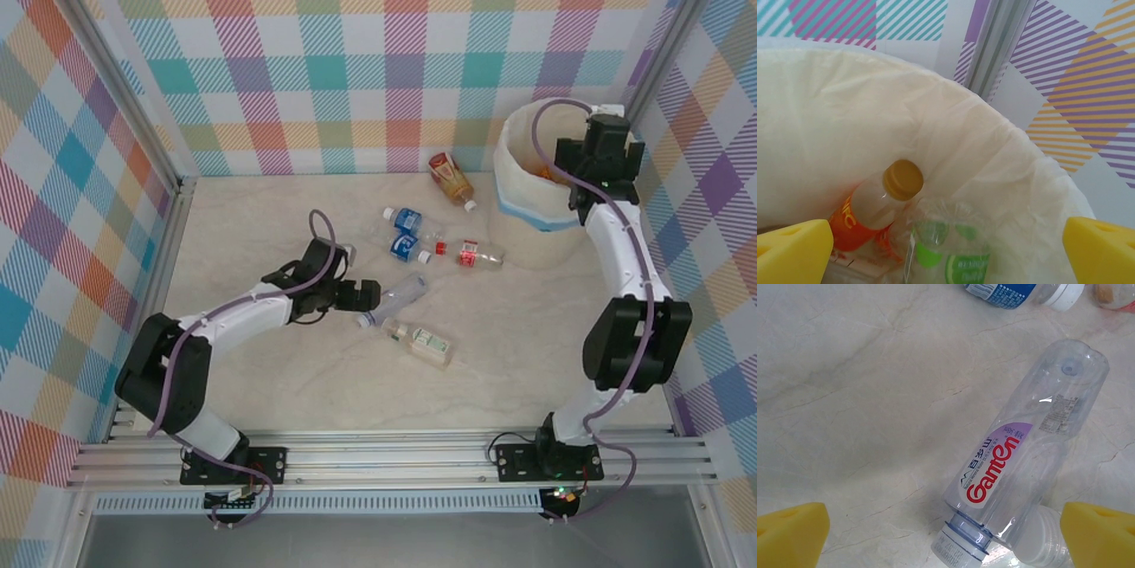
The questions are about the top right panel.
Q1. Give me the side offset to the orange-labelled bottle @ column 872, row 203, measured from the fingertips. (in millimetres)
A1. It comes to 77 millimetres to the left.

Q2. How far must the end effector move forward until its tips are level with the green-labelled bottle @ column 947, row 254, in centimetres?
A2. 4.2 centimetres from the fingertips.

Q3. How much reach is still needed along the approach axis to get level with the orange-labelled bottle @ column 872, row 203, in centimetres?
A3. Something like 12.3 centimetres.

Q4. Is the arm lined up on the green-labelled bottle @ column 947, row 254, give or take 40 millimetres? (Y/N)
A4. N.

